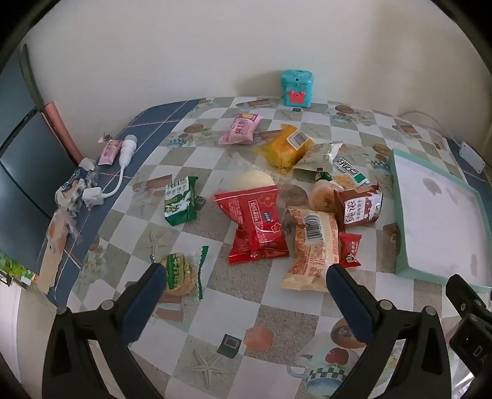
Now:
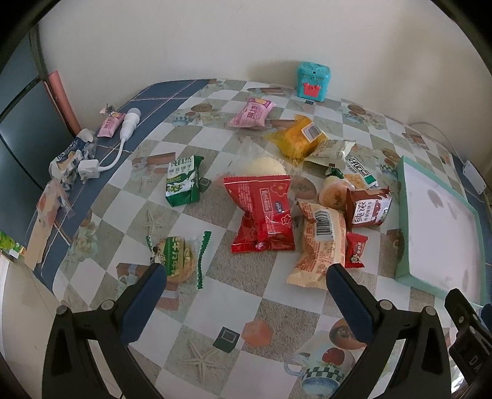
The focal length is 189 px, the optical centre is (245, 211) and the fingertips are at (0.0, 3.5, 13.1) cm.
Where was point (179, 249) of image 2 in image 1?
[179, 264]
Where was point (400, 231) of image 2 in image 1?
[397, 224]
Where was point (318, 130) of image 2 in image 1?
[304, 137]
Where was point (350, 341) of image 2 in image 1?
[352, 340]
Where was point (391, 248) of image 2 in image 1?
[389, 242]
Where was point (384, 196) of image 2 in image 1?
[374, 192]
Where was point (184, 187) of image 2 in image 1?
[181, 206]
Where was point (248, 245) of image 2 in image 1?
[243, 255]
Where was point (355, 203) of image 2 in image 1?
[343, 203]
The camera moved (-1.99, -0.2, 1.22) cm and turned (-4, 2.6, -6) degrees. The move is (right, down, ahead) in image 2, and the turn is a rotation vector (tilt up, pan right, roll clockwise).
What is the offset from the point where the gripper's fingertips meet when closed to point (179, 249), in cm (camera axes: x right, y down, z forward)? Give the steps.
Same point in image 1: (179, 264)
Lens distortion: too large to triangulate
Depth: about 19.0 cm
Right of the camera: about -7.0 cm
Down from the camera: about 4.1 cm
Offset = (right, down, depth) - fingertips = (-7.0, 4.1, 19.0) - (0.0, 3.5, 13.1) = (-7.0, 0.6, 5.9) cm
Would closing now pinch that exact spot? no
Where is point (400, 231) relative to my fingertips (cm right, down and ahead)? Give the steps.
Same point in image 1: (397, 224)
Lens distortion: too large to triangulate
Depth: about 20.1 cm
Right of the camera: about 22.2 cm
Down from the camera: about 2.9 cm
Offset = (right, down, depth) - fingertips = (22.2, 2.9, 20.1) - (0.0, 3.5, 13.1) = (22.2, -0.6, 7.0) cm
Would closing now pinch that exact spot? no
